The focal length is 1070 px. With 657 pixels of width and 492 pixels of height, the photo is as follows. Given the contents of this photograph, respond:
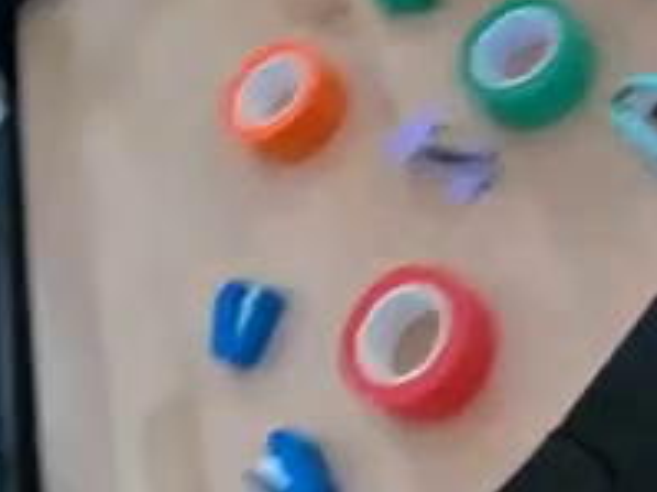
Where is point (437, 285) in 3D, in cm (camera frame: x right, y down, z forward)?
(4.7, 1.7, 45.8)

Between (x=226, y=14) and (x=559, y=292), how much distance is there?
12.48 inches

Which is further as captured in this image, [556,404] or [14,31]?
[14,31]

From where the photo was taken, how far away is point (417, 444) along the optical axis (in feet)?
1.504

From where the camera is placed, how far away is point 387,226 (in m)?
0.520

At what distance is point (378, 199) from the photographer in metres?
0.532

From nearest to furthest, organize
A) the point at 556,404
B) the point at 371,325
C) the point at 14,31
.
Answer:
the point at 556,404 → the point at 371,325 → the point at 14,31

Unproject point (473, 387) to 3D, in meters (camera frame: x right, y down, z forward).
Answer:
(0.060, 0.058, 0.448)

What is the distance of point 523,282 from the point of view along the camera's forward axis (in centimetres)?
46.1

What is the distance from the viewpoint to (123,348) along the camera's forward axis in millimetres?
592

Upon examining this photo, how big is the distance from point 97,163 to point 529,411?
344 millimetres

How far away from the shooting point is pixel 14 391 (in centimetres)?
62.1

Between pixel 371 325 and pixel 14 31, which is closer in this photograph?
pixel 371 325

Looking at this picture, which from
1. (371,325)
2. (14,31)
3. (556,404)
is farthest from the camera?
(14,31)

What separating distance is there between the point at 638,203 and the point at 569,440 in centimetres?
38.6

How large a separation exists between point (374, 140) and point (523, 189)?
0.324 feet

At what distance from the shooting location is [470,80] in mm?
494

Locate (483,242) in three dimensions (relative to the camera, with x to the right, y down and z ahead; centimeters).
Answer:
(7.0, -0.1, 48.2)

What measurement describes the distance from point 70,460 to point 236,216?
14.0 cm

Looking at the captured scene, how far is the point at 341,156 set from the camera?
56.0 centimetres

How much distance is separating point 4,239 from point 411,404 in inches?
13.08

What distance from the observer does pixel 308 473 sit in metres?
0.467
